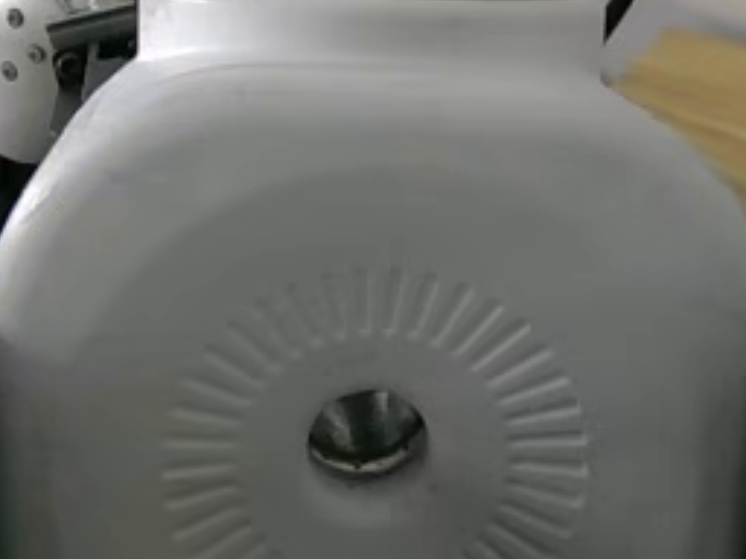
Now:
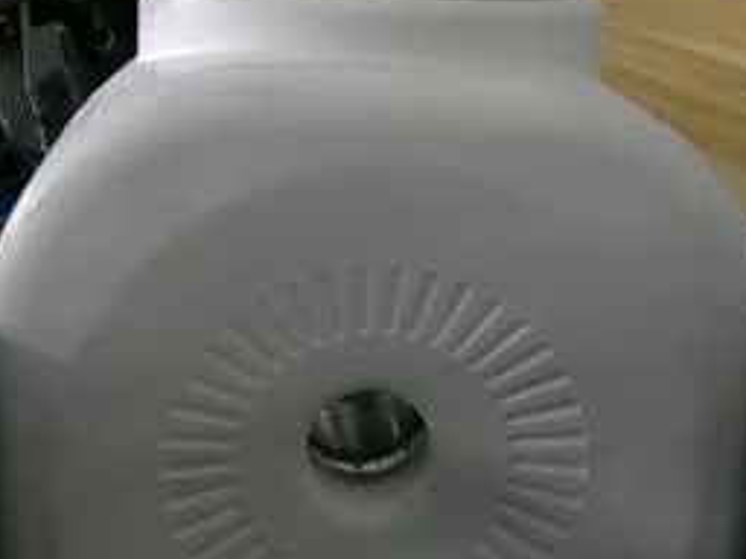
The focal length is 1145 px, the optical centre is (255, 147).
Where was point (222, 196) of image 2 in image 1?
moved
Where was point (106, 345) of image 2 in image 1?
moved
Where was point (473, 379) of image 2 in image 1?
moved
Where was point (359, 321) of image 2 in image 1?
moved
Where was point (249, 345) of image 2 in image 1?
moved
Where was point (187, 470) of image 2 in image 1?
moved
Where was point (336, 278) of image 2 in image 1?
moved
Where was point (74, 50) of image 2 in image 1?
hidden
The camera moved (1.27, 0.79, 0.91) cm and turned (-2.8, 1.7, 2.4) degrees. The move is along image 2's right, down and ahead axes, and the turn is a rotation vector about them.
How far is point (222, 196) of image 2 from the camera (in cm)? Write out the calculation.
Match in image 1: it moved, so can't triangulate
Depth by eye ≈ 7.6 cm
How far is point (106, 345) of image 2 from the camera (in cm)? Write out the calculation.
Match in image 1: it moved, so can't triangulate
Depth by eye ≈ 7.7 cm
